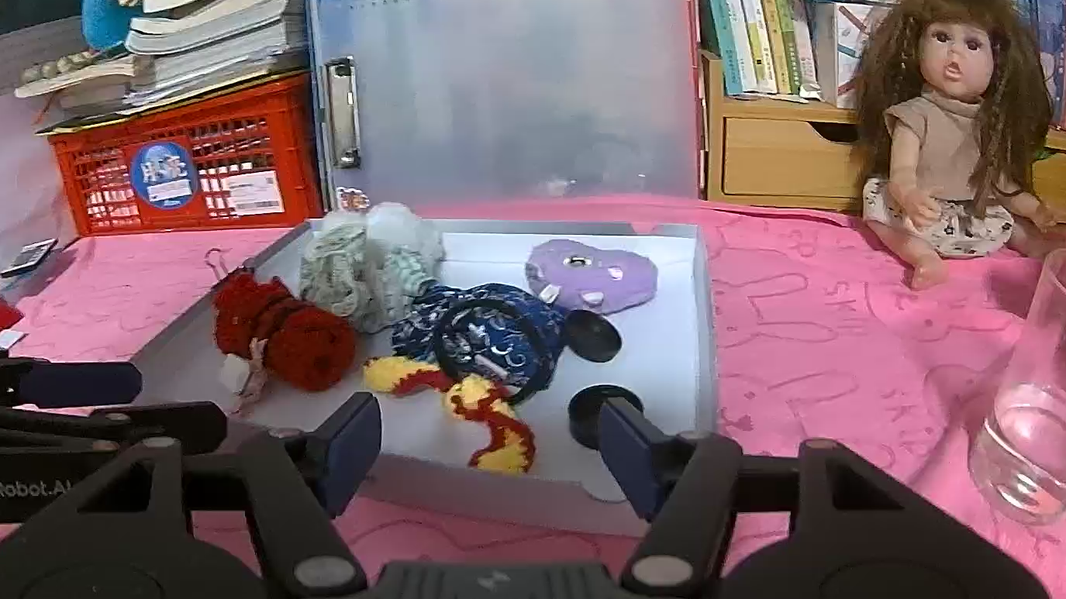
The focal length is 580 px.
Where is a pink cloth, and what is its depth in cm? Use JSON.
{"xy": [850, 332], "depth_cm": 29.5}
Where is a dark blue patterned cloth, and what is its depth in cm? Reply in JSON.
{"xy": [479, 328], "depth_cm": 28.4}
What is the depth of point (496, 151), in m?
0.496
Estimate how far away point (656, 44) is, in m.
0.440
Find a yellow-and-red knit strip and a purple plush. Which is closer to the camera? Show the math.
Yellow-and-red knit strip: at (479, 406), depth ≈ 25.4 cm
Purple plush: at (592, 273), depth ≈ 32.5 cm
Compare the depths: 25.4 < 32.5
Closer to the camera: yellow-and-red knit strip
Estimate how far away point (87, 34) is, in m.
0.530
